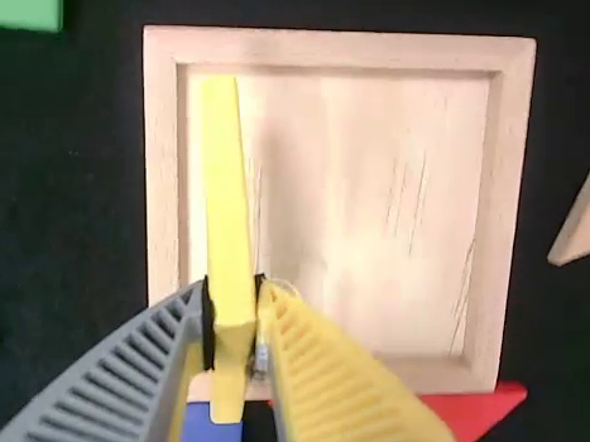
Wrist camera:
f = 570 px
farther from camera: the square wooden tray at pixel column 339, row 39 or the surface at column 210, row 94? Of the square wooden tray at pixel column 339, row 39 and the surface at column 210, row 94, the more remote from the camera is the square wooden tray at pixel column 339, row 39.
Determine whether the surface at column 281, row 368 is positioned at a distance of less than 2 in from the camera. no
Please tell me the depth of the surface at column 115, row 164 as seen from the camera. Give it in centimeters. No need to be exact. The estimated depth of the surface at column 115, row 164 from the camera is 17 cm.
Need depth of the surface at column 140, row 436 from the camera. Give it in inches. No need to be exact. The range from the camera to the surface at column 140, row 436 is 3 in.
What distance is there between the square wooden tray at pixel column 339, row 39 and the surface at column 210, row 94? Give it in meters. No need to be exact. Between the square wooden tray at pixel column 339, row 39 and the surface at column 210, row 94, the distance is 0.06 m.
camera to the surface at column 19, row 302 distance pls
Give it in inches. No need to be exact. Measured from the camera, the surface at column 19, row 302 is 7 in away.
